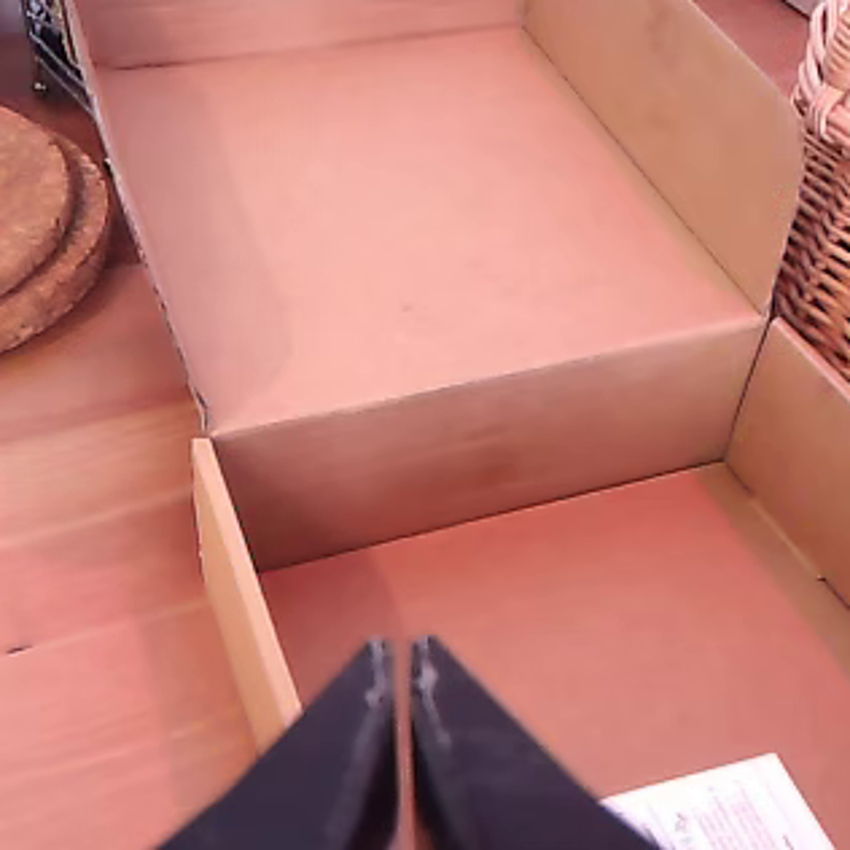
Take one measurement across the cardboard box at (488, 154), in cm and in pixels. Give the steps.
Physical span ≈ 21.1 cm
Edges: (139, 241), (771, 85)
Span in pixels = √((771 - 139)² + (241 - 85)²) = 651 px
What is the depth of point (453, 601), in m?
0.392
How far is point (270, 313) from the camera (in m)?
0.391
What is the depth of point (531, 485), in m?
0.416
